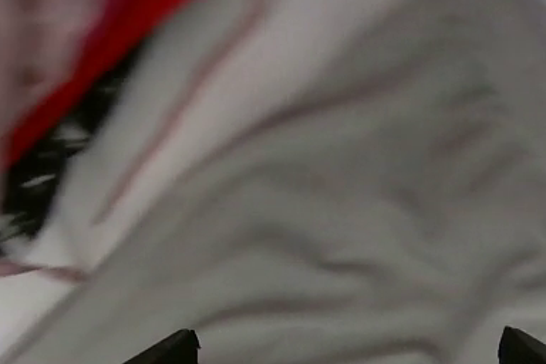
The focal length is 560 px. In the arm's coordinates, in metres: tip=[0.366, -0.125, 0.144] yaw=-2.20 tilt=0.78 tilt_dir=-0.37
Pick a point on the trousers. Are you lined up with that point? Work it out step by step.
Trousers: at (370, 279)
Spot straight below the gripper: (411, 278)
Gap right in the image ≈ -0.020 m
Gap up in the image ≈ -0.001 m
Image right, in the arm's axes = (cos(yaw), sin(yaw)) = (cos(-2.20), sin(-2.20)) = (-0.589, -0.808)
Image up, in the arm's axes = (-sin(yaw), cos(yaw)) = (0.808, -0.589)
Move = gap right × image right + gap up × image up = -0.020 × (-0.589, -0.808) + (-0.001) × (0.808, -0.589) = (0.011, 0.017) m
Target = tip + move = (0.366, -0.125) + (0.011, 0.017) = (0.377, -0.108) m
Length of the move = √(0.011² + 0.017²) = 0.02025 m
Lined up (within 0.02 m)? 0.02025 ≥ 0.02, so no
